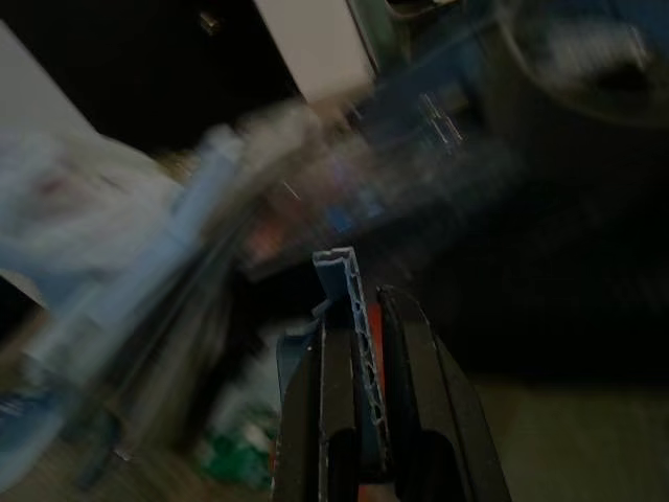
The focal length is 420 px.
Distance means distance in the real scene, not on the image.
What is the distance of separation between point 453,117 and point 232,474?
18.8 cm

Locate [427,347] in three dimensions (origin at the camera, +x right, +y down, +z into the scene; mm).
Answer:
(18, 19, 81)

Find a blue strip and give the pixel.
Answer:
(345, 288)

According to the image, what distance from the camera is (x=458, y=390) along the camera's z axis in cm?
7.4

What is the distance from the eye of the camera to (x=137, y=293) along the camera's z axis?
0.221m

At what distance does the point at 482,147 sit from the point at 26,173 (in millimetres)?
330

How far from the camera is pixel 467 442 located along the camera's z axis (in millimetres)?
67

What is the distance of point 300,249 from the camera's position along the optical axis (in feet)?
0.652

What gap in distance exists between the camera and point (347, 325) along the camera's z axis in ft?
0.297

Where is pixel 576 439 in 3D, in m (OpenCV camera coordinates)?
(0.079, 0.063, 0.138)

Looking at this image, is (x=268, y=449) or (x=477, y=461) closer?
(x=477, y=461)

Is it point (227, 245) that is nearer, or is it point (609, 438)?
point (609, 438)

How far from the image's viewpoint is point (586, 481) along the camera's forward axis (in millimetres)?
129

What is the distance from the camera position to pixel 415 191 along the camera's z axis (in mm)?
173

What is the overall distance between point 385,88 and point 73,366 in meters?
0.225

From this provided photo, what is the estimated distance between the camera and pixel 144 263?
21.5cm

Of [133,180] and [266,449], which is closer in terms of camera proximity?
[266,449]

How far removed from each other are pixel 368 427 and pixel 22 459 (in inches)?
11.65
